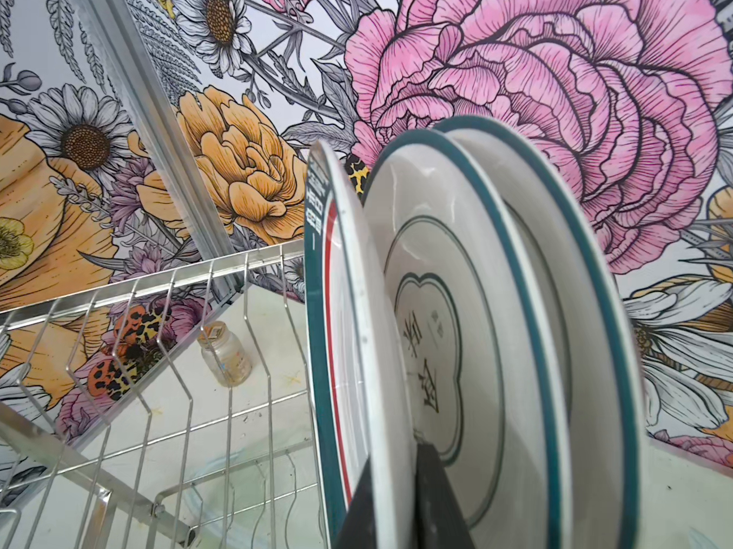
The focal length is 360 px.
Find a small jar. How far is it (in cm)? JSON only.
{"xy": [225, 356], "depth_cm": 49.4}
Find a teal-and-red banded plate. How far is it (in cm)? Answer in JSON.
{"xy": [337, 335], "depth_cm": 17.9}
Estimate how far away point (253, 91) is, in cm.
43.5
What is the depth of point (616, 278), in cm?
36.7
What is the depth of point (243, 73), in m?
0.426
